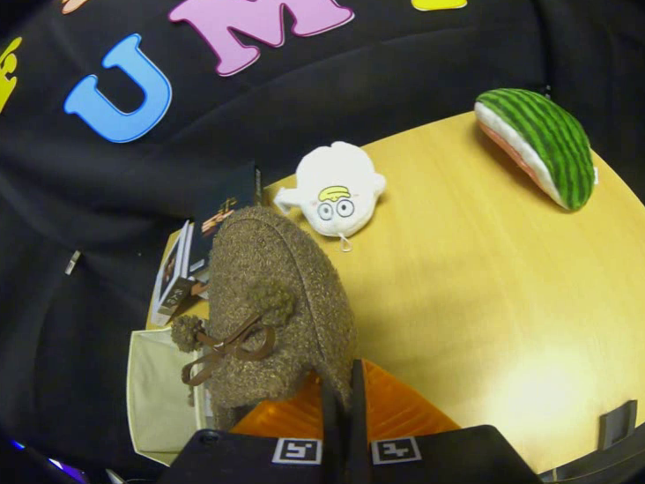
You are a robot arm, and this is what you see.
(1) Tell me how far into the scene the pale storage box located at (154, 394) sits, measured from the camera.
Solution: 14.0 inches.
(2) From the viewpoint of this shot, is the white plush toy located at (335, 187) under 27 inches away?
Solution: Yes.
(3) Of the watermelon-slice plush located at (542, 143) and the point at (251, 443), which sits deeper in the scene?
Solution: The watermelon-slice plush located at (542, 143).
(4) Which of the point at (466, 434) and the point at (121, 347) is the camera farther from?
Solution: The point at (121, 347).
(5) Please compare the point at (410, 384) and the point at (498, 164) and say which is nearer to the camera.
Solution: The point at (410, 384).
